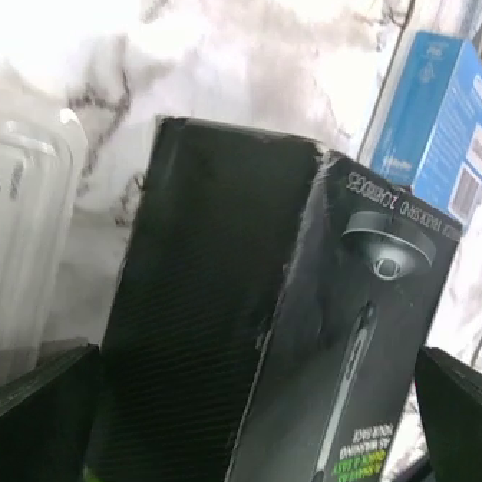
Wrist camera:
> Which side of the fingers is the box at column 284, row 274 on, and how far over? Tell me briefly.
Approximately 0.7 centimetres right.
